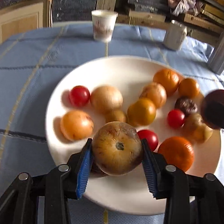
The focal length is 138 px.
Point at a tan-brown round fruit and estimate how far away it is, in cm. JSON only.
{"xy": [117, 151], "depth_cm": 9.7}
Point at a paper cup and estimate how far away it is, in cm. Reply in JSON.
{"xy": [104, 25], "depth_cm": 31.3}
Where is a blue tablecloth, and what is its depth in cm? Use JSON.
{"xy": [7, 86], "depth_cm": 21.3}
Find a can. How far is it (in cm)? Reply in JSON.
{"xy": [175, 35], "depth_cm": 34.5}
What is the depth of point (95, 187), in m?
0.120
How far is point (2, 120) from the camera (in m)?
0.170
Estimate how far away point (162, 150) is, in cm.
13.9
